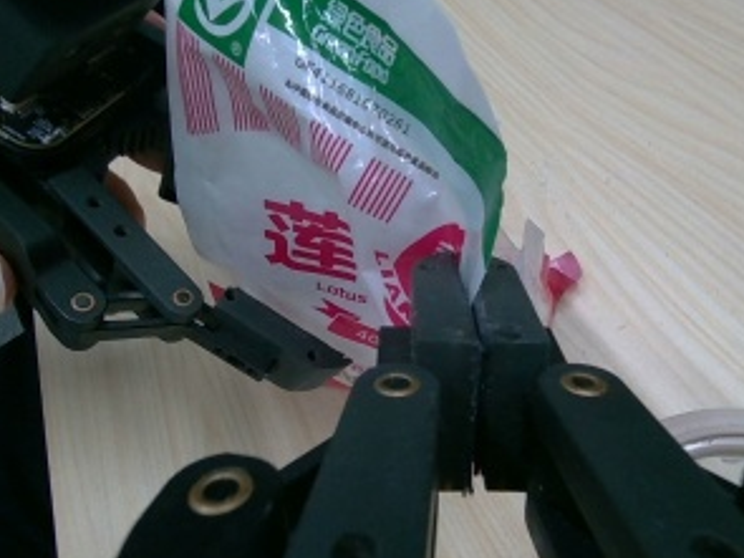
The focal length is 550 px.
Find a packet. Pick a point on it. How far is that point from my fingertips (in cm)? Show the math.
Where the fingertips would meet: at (453, 304), depth ≈ 11.2 cm
Packet: at (339, 147), depth ≈ 9.2 cm
Forward = object depth - fingertip depth = 9.2 - 11.2 = -2.0 cm
Right of the fingertips ≈ -2.1 cm
Down from the fingertips ≈ -2.8 cm
Total distance = sqrt(forward^2 + right^2 + down^2) = sqrt((-2.0)^2 + (-2.1)^2 + (-2.8)^2) = 4.0 cm
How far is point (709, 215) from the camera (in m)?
0.264
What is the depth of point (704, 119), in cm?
30.1
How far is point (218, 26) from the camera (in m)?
0.088
